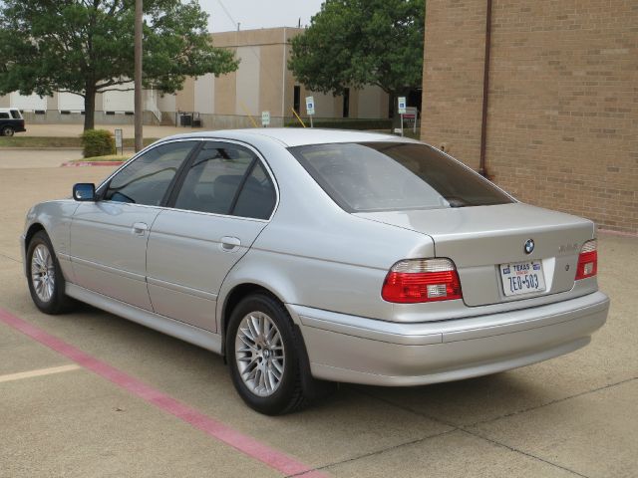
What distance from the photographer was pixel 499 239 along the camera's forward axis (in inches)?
175

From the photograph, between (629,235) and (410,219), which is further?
(629,235)

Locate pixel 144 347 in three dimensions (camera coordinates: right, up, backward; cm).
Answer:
(-125, -77, -624)

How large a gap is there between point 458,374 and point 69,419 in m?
2.10

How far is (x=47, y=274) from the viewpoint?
7129 millimetres

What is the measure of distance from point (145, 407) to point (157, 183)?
5.55ft

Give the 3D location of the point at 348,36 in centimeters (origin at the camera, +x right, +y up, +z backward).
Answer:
(169, 1168, -5044)

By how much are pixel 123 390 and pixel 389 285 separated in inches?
77.6

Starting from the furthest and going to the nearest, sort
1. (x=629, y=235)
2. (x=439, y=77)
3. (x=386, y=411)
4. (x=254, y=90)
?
1. (x=254, y=90)
2. (x=439, y=77)
3. (x=629, y=235)
4. (x=386, y=411)

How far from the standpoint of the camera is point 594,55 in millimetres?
12359

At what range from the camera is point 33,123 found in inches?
2488

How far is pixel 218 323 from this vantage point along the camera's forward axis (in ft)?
16.9

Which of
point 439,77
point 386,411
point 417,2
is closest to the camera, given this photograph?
point 386,411

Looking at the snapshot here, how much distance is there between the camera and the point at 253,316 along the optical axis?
191 inches

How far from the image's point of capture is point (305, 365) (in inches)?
179

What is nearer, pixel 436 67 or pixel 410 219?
pixel 410 219

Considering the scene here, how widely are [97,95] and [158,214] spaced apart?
202 feet

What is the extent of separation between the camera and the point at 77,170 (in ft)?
79.0

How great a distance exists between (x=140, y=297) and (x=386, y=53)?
4452cm

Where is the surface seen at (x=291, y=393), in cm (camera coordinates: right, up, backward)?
(-15, -82, -466)

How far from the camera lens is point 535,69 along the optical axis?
43.2 feet

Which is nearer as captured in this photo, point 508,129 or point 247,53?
point 508,129

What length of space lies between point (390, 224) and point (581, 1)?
369 inches
